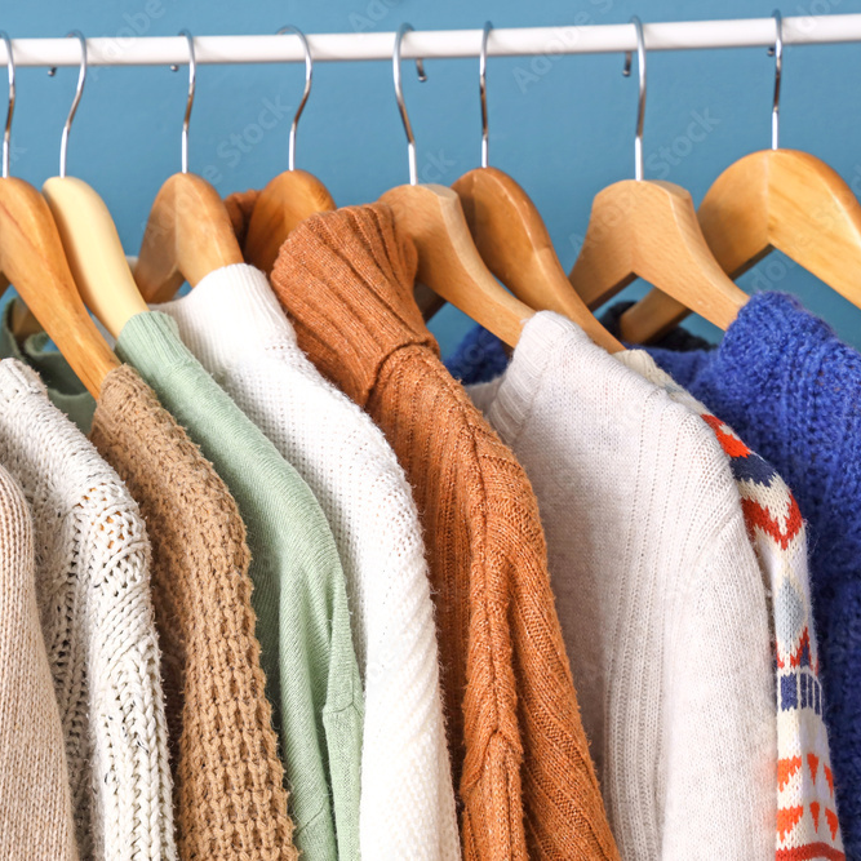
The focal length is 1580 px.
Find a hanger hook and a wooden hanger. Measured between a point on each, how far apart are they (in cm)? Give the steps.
Hanger hook: pixel (642, 94), depth ≈ 79.3 cm
Wooden hanger: pixel (27, 266), depth ≈ 74.4 cm
Gap across the image ≈ 31.4 cm
Depth gap = 79.3 - 74.4 = 4.9 cm
Straight-line distance = √(gap across the image² + depth gap²) = √(31.4² + 4.9²) = 31.8 cm
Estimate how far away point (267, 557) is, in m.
0.637
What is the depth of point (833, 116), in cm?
105.6
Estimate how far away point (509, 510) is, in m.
0.622
